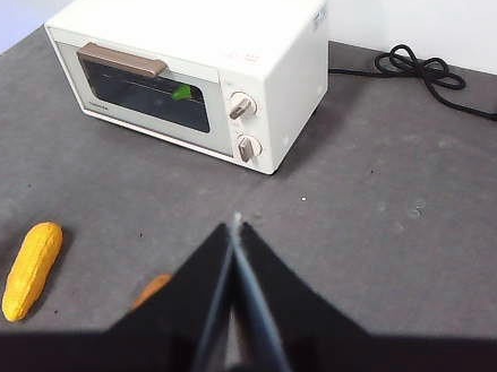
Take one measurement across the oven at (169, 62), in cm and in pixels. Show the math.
True size ≈ 42.4 cm
Endpoints: (51, 43), (327, 88)
Size in the image = √((327 - 51)² + (88 - 43)²) = 280 px
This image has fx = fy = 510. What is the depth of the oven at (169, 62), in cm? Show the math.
Distance from the camera = focal length · true size / size in the image = 510 · 42.4 / 280 = 77.2 cm
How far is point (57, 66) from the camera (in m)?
1.01
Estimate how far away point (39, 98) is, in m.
0.94
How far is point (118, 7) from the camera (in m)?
0.74
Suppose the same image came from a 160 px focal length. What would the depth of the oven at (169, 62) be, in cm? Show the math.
Distance from the camera = focal length · true size / size in the image = 160 · 42.4 / 280 = 24.2 cm
